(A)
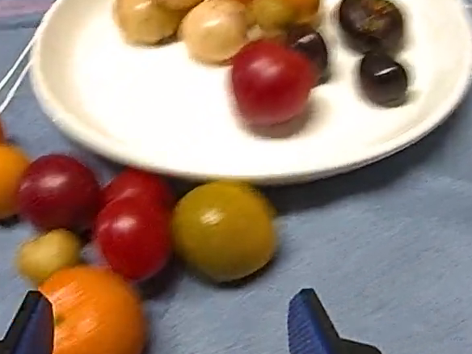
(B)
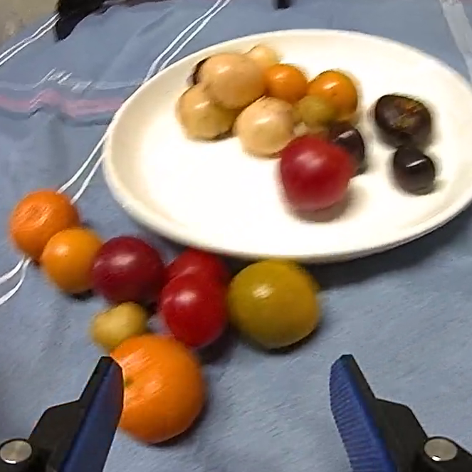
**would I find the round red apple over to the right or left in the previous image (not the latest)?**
left

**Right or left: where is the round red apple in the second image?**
left

